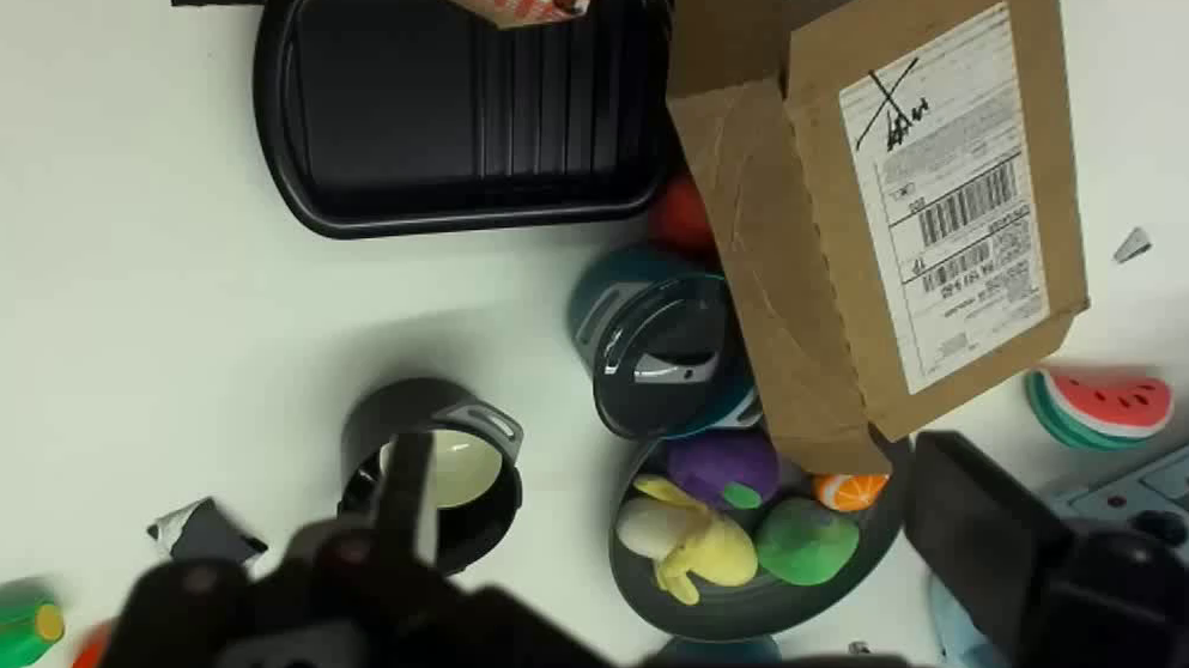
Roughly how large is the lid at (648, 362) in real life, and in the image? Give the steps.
Physical size ≈ 9.4 cm
Edges: (592, 375), (739, 342)
Size in the image = √((739 - 592)² + (375 - 342)²) = 151 px
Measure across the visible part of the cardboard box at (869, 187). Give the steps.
Physical size ≈ 20.4 cm
Edges: (707, 203), (1073, 167)
Size in the image = √((1073 - 707)² + (203 - 167)²) = 368 px
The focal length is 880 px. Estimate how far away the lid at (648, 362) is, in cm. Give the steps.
Distance = focal length · physical size / size in the image = 880 · 9.4 / 151 = 54.8 cm
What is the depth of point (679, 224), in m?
0.543
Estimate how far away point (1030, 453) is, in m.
0.743
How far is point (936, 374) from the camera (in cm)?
52.3
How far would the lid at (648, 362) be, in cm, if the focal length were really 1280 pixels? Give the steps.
Distance = focal length · physical size / size in the image = 1280 · 9.4 / 151 = 79.7 cm
